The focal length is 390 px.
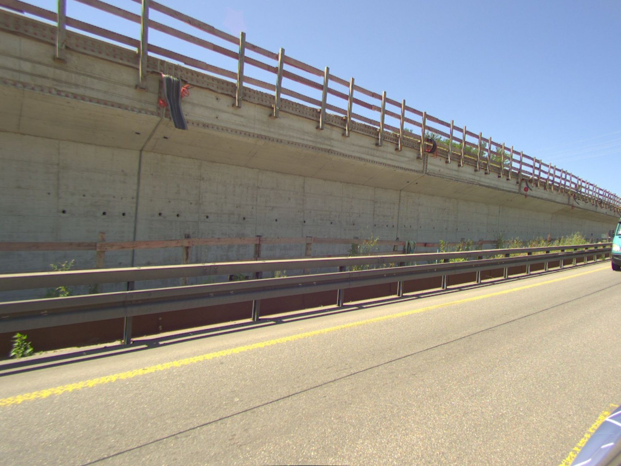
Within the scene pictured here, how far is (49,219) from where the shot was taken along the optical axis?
25.1 feet

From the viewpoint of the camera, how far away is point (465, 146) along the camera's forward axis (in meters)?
16.4

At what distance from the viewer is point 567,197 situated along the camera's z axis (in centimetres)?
2750

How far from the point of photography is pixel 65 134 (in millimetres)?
7609

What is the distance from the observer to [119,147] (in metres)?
8.40

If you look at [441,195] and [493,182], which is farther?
[493,182]

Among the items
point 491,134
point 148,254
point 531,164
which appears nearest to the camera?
point 148,254

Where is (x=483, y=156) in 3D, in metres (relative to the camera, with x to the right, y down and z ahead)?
(7.90, -3.39, 17.68)

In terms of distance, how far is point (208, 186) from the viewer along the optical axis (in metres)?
9.89

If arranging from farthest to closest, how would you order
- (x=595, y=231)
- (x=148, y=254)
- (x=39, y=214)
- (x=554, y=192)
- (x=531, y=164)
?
(x=595, y=231), (x=554, y=192), (x=531, y=164), (x=148, y=254), (x=39, y=214)

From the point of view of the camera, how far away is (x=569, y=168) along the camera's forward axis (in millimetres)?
26667

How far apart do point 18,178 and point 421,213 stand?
13.9 m

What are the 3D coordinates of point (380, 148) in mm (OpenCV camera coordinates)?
(2317, -2710, 12824)

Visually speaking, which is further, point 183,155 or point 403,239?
point 403,239

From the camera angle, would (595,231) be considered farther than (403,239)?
Yes

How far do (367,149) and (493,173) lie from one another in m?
9.63

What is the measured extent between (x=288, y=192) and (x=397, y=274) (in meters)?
4.63

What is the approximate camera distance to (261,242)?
9282mm

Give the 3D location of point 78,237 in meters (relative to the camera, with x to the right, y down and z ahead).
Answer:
(-4.83, 0.08, 8.00)

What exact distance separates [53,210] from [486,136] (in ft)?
57.1

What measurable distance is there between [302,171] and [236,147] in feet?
8.74

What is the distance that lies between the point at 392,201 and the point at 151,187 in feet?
30.5

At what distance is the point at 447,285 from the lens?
10.3 meters
